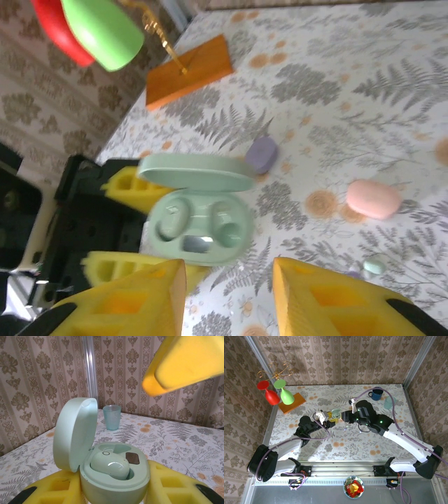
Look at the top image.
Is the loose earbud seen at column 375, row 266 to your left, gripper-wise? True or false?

False

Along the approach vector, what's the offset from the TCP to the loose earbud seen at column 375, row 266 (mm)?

Approximately 158 millimetres

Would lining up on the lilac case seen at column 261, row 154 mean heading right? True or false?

True

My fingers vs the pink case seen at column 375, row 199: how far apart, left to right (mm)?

Right by 177 millimetres

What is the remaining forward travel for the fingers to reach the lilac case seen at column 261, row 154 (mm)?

Approximately 319 millimetres

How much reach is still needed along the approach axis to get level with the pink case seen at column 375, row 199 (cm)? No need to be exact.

Approximately 20 centimetres

